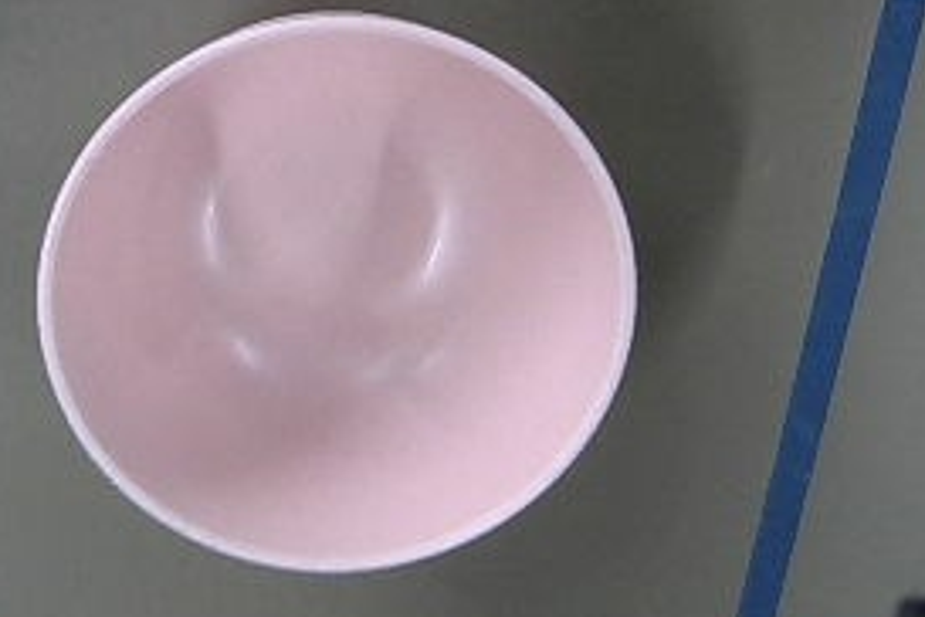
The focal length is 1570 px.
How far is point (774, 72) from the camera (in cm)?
35.7
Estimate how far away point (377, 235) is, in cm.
36.4
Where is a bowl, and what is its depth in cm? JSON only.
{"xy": [337, 255], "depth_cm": 36.6}
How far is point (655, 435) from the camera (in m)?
0.383
